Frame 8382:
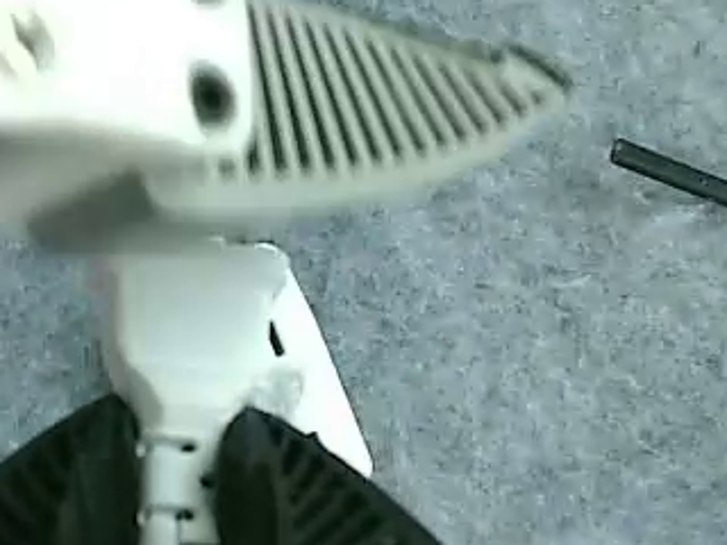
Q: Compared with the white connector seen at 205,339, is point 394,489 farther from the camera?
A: Yes.
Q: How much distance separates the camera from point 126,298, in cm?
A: 13.1
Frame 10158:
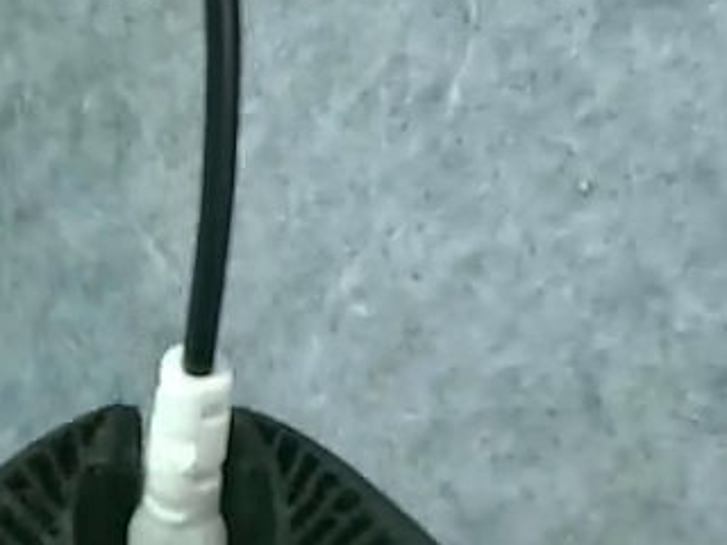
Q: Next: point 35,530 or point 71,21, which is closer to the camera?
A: point 35,530
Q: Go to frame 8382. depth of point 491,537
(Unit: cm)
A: 22.8
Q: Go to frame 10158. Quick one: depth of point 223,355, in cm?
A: 19.7
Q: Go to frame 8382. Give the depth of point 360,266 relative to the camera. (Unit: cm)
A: 23.5
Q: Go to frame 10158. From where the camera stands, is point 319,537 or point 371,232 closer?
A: point 319,537
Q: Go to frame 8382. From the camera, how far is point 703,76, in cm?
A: 26.5
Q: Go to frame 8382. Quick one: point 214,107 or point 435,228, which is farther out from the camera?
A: point 435,228
